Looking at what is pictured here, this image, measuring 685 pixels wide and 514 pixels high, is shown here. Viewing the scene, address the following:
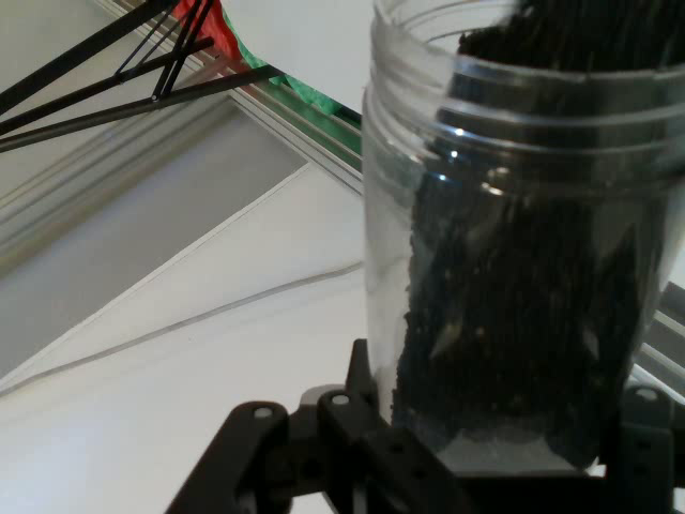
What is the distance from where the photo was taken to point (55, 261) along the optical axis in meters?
1.003

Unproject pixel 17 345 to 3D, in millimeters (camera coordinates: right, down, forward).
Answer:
(-445, 122, 894)

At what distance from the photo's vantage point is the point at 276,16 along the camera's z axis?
642 mm

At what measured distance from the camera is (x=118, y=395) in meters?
0.765

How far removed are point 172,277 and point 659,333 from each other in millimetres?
597

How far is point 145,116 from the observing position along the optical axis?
1.120 meters

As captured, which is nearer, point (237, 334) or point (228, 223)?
point (237, 334)

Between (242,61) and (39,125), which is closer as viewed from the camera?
(39,125)

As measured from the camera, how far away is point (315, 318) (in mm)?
741

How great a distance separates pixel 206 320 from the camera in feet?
2.626

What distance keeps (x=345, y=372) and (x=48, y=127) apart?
1.451 ft

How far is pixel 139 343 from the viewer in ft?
2.668

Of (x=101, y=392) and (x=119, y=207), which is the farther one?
(x=119, y=207)

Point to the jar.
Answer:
(526, 235)

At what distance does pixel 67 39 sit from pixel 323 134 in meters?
0.713

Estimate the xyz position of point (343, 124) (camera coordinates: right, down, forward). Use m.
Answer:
(0.000, -0.175, 0.860)

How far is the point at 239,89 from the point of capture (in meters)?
1.043

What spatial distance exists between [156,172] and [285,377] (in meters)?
0.532
